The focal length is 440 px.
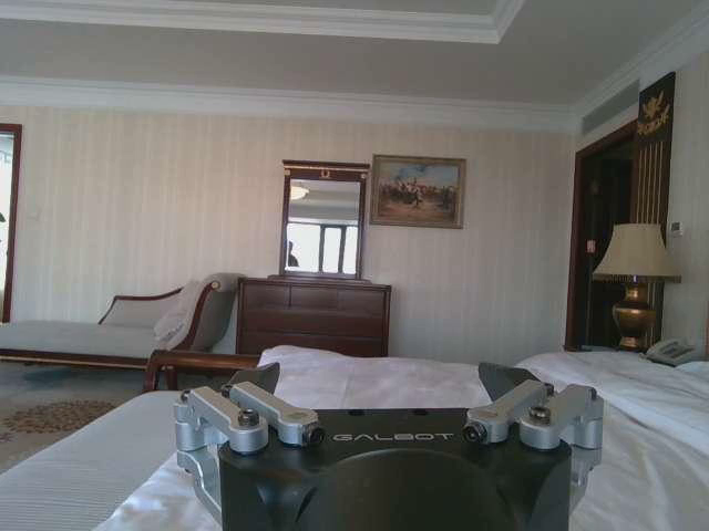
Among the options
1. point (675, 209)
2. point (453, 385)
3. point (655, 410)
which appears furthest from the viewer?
point (675, 209)

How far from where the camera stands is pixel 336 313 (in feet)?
10.445

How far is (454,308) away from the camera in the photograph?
3.636 metres

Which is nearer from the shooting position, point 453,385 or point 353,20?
point 453,385

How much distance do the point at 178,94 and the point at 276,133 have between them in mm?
875

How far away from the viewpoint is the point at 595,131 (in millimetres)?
3357

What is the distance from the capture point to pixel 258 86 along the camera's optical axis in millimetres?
3536

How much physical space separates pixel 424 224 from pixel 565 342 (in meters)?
1.516

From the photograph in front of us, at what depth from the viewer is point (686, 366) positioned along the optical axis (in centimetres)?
172.4

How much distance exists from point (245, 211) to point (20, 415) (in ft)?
6.644

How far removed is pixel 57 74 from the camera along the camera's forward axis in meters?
3.485

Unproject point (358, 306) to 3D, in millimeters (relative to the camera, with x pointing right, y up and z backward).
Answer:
(14, -272, -3186)

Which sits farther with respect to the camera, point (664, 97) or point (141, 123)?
point (141, 123)

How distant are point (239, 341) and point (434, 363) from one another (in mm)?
1923

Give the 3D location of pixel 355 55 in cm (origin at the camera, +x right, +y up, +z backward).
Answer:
(-1.0, 146.2, -297.1)

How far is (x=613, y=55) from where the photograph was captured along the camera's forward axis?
2.808 m

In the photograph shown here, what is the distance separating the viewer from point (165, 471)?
69.8 cm

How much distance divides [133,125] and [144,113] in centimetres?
13.8

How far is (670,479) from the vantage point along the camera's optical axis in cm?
77.9

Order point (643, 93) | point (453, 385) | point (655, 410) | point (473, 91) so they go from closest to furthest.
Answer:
point (655, 410)
point (453, 385)
point (643, 93)
point (473, 91)

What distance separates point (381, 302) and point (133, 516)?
2668 millimetres

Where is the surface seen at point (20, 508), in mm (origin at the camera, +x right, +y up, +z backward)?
(-658, -469, -849)

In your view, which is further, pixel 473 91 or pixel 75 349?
pixel 473 91
